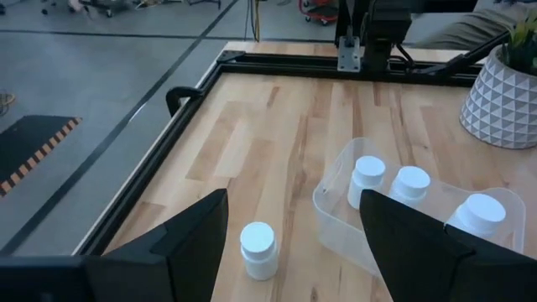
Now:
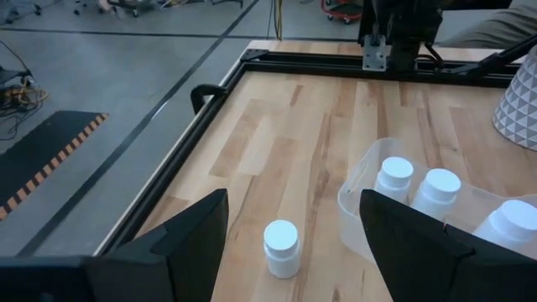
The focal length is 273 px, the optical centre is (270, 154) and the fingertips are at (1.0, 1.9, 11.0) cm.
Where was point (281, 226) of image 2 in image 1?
[257, 228]
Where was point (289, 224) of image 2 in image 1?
[266, 225]
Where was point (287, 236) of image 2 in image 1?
[263, 238]
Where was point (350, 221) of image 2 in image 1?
[326, 220]
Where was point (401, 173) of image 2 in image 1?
[374, 171]
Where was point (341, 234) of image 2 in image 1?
[318, 234]
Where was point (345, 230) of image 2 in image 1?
[322, 229]
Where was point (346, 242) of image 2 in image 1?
[324, 242]
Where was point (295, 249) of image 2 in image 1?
[272, 251]
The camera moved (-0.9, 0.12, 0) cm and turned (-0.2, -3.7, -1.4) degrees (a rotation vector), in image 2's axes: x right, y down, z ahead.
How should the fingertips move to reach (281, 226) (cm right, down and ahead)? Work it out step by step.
Match in image 1: (257, 228)
Lens distortion: small
With the camera's turn undone = (257, 228) rotated by (0.2, 3.7, 1.4) degrees = (273, 227)
Parallax in x = 273 − 281 = -8 px, too small to triangulate
Depth by eye ≈ 30.1 cm
Right of the camera = (x − centre x) × depth / focal length = (281 − 270) × 30.1 / 273 = 1.2 cm
Down from the camera = (y − centre y) × depth / focal length = (226 − 154) × 30.1 / 273 = 7.9 cm
Offset = (right, down, depth) − fingertips = (1.2, 7.9, 30.1) − (1.0, 1.9, 11.0) = (0.2, 6.0, 19.1) cm
Between the fingers? no
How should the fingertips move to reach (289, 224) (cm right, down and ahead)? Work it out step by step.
Match in image 1: (266, 225)
Lens distortion: small
With the camera's turn undone = (266, 225) rotated by (0.2, 3.7, 1.4) degrees = (282, 224)
Parallax in x = 282 − 289 = -7 px, too small to triangulate
Depth by eye ≈ 30.3 cm
Right of the camera = (x − centre x) × depth / focal length = (289 − 270) × 30.3 / 273 = 2.1 cm
Down from the camera = (y − centre y) × depth / focal length = (224 − 154) × 30.3 / 273 = 7.8 cm
Offset = (right, down, depth) − fingertips = (2.1, 7.8, 30.3) − (1.0, 1.9, 11.0) = (1.1, 5.9, 19.3) cm
Between the fingers? no
